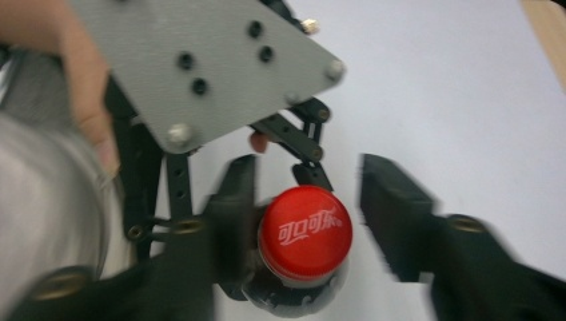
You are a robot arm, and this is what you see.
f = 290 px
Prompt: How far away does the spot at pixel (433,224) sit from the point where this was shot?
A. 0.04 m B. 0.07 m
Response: B

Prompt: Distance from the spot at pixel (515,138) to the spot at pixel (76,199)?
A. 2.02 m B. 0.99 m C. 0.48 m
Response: C

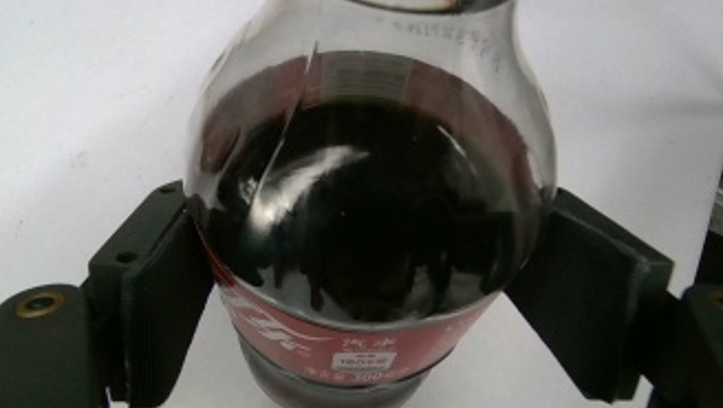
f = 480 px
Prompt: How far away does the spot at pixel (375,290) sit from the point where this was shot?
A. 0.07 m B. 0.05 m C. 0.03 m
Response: A

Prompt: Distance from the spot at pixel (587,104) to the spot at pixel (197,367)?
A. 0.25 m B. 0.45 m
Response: A

